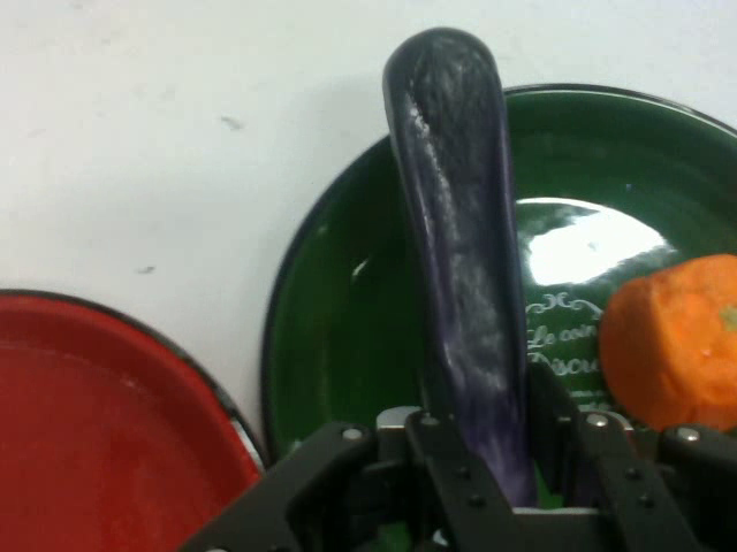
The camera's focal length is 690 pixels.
Estimate the camera's range to pixel (x=59, y=403). In inches, please. Round it. Just the number.
Answer:
11
Estimate the camera's range to pixel (x=576, y=317). In inches, please. Round it. Just the number.
Answer:
11
Estimate the camera's range to pixel (x=580, y=151). In inches, please. Round it. Just the number.
Answer:
11
Estimate the camera's range to pixel (x=27, y=529). In inches, please. Round it. Just the number.
Answer:
10
Estimate the camera's range to pixel (x=576, y=128). In inches, please. Round it. Just the number.
Answer:
11
